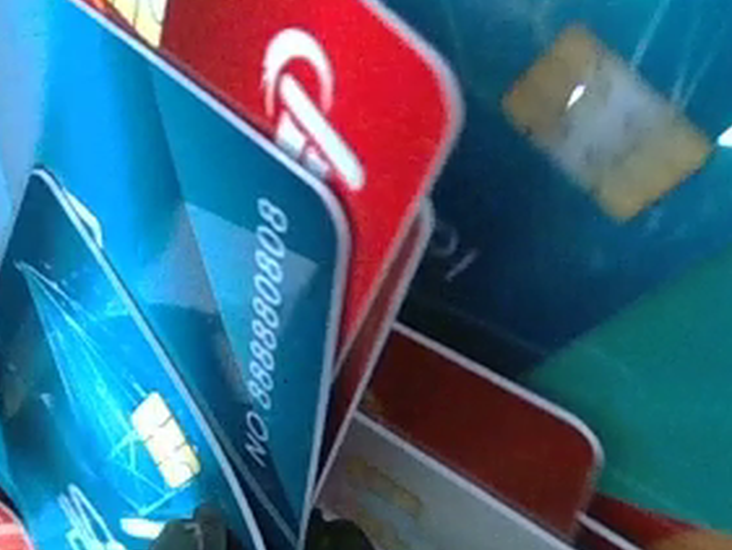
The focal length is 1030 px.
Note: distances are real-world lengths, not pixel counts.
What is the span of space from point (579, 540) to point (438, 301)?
0.024m

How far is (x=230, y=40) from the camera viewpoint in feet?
0.222

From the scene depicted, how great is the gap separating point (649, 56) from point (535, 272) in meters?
0.019

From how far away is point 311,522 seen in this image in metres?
0.089

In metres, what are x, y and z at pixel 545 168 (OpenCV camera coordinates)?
(0.012, -0.007, 0.068)

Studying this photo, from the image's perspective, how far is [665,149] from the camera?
63mm

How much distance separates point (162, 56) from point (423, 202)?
0.023m

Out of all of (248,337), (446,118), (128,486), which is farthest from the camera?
(128,486)

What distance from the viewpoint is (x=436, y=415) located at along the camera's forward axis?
8.5 cm

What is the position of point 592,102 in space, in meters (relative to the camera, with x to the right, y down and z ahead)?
(0.014, -0.010, 0.063)

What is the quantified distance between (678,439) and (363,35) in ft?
0.123

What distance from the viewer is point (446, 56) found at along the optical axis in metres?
0.066

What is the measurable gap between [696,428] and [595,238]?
1.6cm

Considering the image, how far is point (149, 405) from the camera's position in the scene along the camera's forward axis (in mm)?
99

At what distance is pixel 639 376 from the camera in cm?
7.5

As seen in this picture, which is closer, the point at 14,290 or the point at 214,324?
the point at 214,324

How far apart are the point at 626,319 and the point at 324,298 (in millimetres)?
21

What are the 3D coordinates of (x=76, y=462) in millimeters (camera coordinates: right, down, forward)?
(-35, 23, 122)

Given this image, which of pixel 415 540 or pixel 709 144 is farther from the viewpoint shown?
pixel 415 540

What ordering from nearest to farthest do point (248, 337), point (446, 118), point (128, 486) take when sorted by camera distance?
point (446, 118)
point (248, 337)
point (128, 486)

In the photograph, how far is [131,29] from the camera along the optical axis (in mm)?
74

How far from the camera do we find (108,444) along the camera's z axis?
0.366 feet

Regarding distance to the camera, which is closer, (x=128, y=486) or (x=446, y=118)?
(x=446, y=118)
